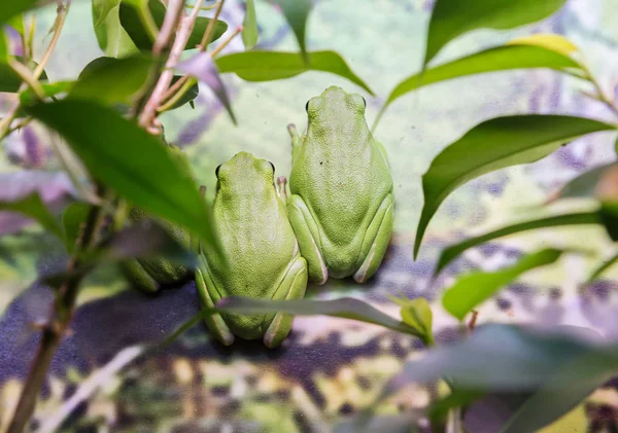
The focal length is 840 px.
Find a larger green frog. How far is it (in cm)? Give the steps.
Position in the image: (339, 189)
Endpoints: (333, 86), (345, 276)
Apparent size = √((345 − 333)² + (276 − 86)²) = 190 px
True size ≈ 7.4 cm
Distance = focal length × true size ÷ apparent size = 840 × 7.4 ÷ 190 = 32.7 cm
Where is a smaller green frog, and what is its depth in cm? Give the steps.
Position in the image: (249, 251)
Endpoints: (245, 152), (251, 337)
Apparent size = √((251 − 245)² + (337 − 152)²) = 185 px
True size ≈ 7.0 cm
Distance = focal length × true size ÷ apparent size = 840 × 7.0 ÷ 185 = 31.8 cm
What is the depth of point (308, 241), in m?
0.327
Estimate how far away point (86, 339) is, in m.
0.322
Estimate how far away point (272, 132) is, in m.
0.363
